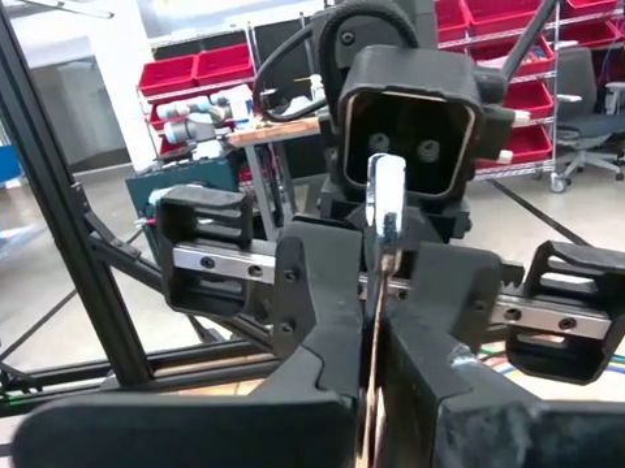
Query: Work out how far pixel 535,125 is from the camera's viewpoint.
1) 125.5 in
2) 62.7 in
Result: 1
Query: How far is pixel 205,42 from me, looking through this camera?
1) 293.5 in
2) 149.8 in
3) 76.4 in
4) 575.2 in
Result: 2
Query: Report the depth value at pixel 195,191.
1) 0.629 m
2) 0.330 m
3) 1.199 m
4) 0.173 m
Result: 4
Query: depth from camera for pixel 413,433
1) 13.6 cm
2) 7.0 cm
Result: 2
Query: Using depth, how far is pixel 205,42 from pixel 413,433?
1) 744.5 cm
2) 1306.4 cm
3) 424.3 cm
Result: 3
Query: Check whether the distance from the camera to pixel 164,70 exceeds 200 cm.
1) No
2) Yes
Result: 2
